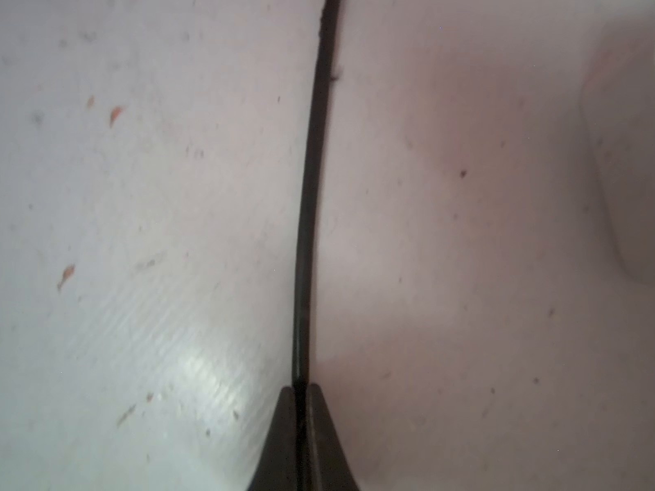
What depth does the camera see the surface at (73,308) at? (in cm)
9.8 cm
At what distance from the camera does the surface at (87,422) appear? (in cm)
9.6 cm
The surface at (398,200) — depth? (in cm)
10.2 cm
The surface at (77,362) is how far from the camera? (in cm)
9.7 cm
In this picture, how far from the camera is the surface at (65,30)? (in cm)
10.4 cm
